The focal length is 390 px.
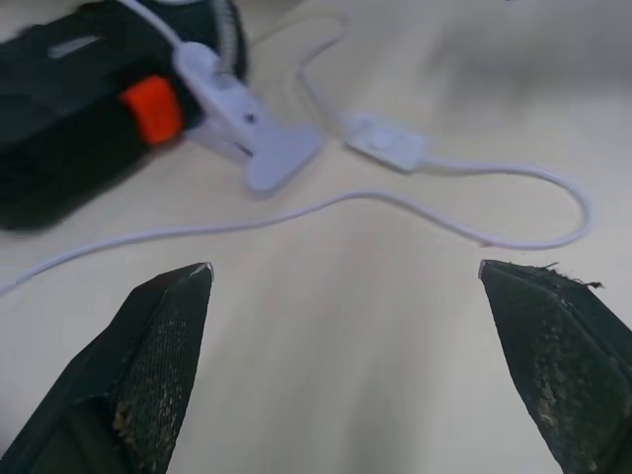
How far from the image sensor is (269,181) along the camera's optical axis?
25.8 cm

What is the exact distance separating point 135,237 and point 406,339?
0.175 meters

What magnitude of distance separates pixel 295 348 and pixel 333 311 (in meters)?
0.028

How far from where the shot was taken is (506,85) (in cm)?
33.6

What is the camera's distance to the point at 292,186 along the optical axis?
0.269 meters

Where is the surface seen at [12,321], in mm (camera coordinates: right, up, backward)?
(-167, -45, -211)

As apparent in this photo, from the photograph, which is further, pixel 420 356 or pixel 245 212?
pixel 245 212

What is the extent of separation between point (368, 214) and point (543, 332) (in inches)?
7.05

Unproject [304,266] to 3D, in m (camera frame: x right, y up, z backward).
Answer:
(-0.007, -0.016, -0.228)

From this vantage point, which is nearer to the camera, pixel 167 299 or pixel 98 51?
pixel 167 299

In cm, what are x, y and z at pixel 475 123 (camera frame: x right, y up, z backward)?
(12.4, 9.0, -30.3)

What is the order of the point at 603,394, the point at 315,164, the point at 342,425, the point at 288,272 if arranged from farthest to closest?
the point at 315,164
the point at 288,272
the point at 342,425
the point at 603,394

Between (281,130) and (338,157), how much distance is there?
1.79 inches

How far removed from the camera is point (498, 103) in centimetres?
32.0

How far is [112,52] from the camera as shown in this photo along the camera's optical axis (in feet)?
0.870

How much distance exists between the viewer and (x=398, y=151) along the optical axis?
279 millimetres

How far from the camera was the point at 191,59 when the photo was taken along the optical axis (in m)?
0.255

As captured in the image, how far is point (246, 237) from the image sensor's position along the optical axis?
24.3cm

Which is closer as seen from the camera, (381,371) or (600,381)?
(600,381)

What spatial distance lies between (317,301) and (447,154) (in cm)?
15.1

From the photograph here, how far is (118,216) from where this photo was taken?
258mm

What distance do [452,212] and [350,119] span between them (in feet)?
0.381

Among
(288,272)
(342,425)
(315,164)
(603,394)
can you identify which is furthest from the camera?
(315,164)
